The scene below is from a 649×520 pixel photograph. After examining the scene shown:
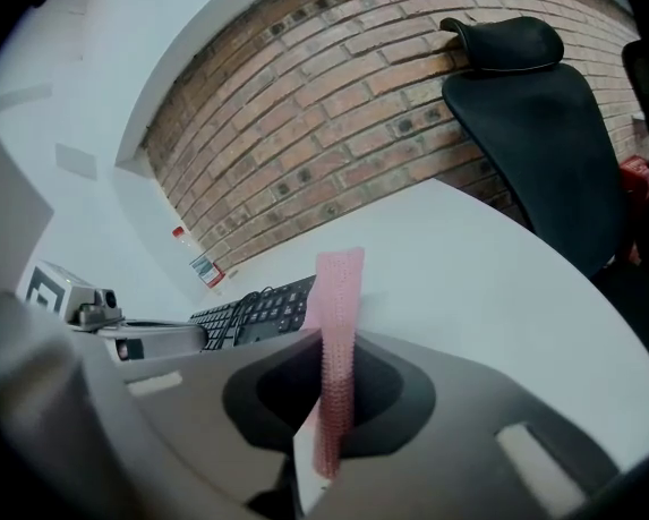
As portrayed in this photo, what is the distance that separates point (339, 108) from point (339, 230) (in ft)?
1.003

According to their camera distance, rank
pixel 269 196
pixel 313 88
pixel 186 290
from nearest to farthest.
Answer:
pixel 313 88 < pixel 269 196 < pixel 186 290

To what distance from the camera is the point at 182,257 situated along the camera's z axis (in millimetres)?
622

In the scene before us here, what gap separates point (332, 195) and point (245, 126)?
328mm

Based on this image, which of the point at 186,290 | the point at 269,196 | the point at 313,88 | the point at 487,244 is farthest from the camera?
the point at 186,290

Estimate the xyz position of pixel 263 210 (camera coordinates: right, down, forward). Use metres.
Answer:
(-0.198, -0.158, 0.524)

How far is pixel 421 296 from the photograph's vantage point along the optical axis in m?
0.146

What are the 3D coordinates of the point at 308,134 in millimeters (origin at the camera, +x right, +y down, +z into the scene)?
(-45, -321, 375)

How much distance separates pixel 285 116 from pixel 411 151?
337mm

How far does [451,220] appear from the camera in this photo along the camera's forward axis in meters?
0.202

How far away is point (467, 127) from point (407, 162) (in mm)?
189

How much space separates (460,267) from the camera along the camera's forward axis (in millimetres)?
141

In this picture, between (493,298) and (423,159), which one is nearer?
(493,298)

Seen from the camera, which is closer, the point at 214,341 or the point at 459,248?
the point at 459,248

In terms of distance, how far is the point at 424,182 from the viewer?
0.364 meters

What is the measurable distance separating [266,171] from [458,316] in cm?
53.3

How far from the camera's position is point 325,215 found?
493 millimetres

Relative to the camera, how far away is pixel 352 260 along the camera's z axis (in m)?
0.100

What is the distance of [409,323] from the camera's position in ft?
0.436

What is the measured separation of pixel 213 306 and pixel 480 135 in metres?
0.704

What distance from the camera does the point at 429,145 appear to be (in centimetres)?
32.4

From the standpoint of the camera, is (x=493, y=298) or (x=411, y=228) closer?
(x=493, y=298)

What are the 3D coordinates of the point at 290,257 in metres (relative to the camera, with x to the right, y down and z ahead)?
(-0.083, -0.005, 0.418)
